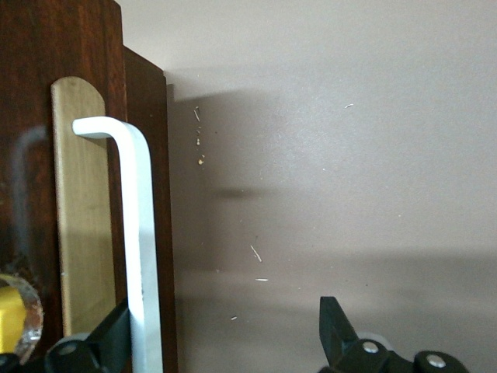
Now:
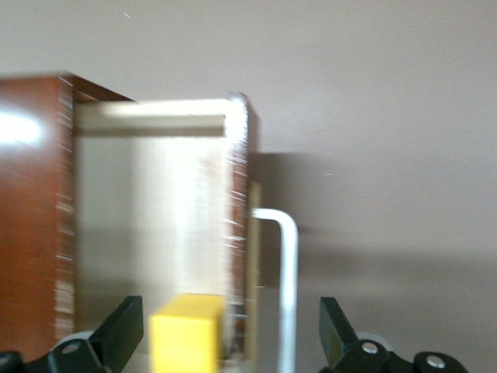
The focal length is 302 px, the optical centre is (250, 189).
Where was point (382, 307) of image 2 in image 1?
[454, 302]
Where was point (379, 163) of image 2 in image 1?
[427, 75]
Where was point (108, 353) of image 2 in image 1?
on the gripper
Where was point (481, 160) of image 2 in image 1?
out of view
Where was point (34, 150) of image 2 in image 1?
out of view
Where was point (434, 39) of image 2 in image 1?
out of view
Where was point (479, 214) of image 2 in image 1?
out of view
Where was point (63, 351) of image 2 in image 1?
on the gripper
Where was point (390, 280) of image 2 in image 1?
[465, 258]
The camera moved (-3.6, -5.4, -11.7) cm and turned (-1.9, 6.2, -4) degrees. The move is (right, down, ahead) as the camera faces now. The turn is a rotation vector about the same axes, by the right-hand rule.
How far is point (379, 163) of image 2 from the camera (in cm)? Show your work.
In image 1: (427, 75)
Lens distortion: small
Corrected for the turn = (427, 75) rotated by (1.9, -6.2, 4) degrees = (395, 81)
Shift in y = 81 - 163 = -82 px
Pixels from centre = 81 - 189 = -108 px
Depth = (focal length · move down - pixels from centre · move ahead) / shift = (302 · (-5.4) - (-108) · (-11.7)) / (-82) = (-1630.8 - 1263.6) / (-82) = -2894.4 / (-82) = 35.3 cm
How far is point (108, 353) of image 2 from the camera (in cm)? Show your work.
In image 1: it moves with the camera, so can't triangulate
Estimated depth ≈ 11.6 cm
